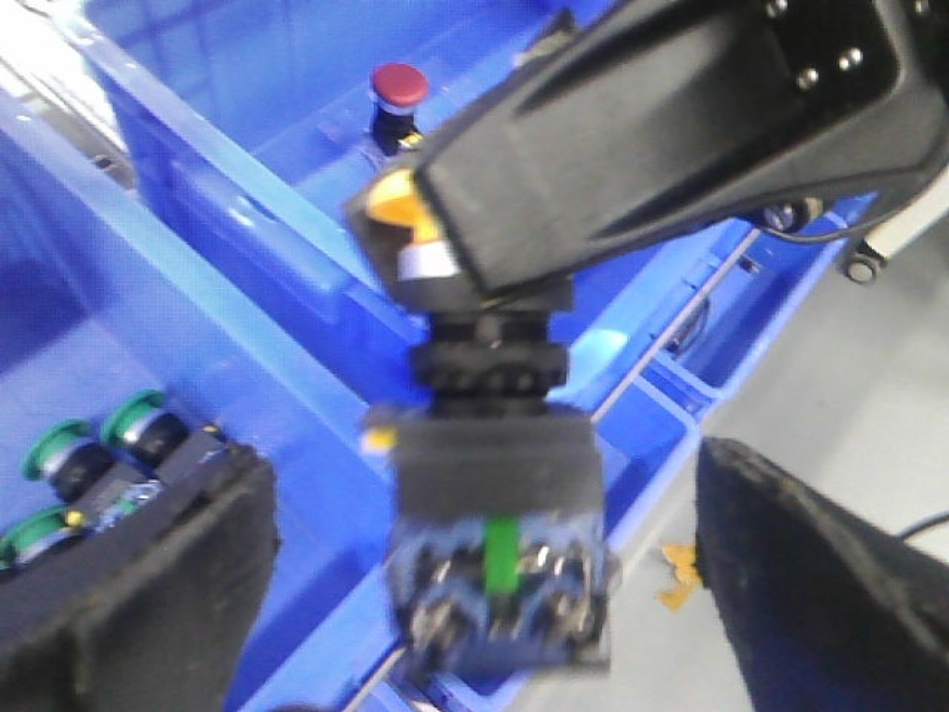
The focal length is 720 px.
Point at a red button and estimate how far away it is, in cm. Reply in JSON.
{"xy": [401, 85], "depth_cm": 49.3}
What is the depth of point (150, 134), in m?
0.363
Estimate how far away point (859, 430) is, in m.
1.450
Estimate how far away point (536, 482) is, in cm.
11.4
